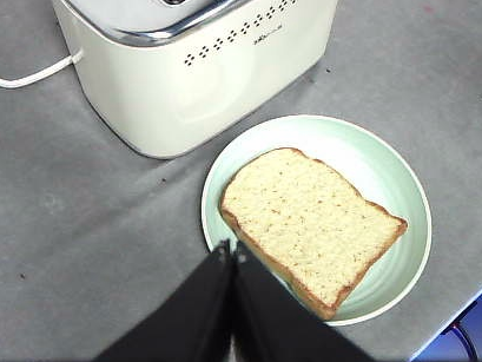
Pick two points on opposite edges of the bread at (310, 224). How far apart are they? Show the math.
Physical size ≈ 14.2 cm
Edge pixels: (243, 167), (366, 272)
Apparent size = sqrt((366 - 243)^2 + (272 - 167)^2) = 162 px
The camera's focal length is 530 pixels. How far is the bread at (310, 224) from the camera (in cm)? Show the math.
Depth = focal length * physical size / apparent size = 530 * 14.2 / 162 = 46.5 cm
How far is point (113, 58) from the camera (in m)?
0.391
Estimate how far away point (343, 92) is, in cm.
57.0
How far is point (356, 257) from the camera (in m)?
0.454
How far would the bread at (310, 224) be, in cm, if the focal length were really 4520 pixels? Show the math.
Depth = focal length * physical size / apparent size = 4520 * 14.2 / 162 = 396.2 cm
